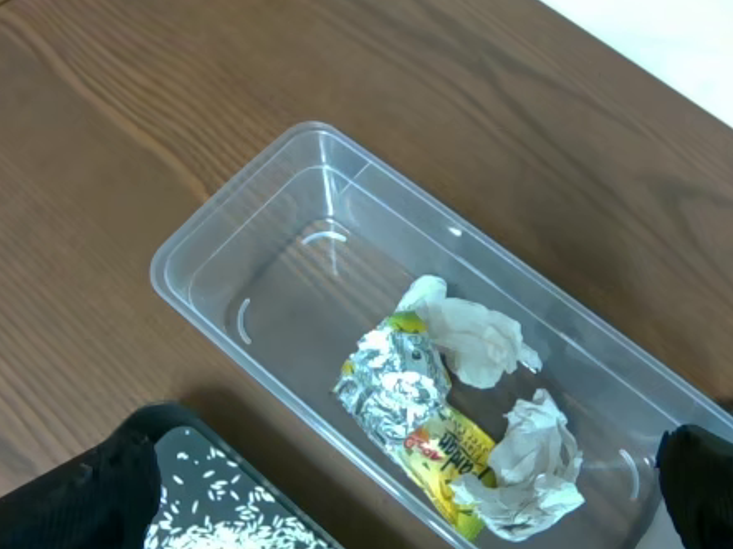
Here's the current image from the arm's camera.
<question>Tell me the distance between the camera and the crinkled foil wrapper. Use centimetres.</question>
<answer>31.5</answer>
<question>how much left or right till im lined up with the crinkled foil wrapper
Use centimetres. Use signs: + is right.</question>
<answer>-0.7</answer>
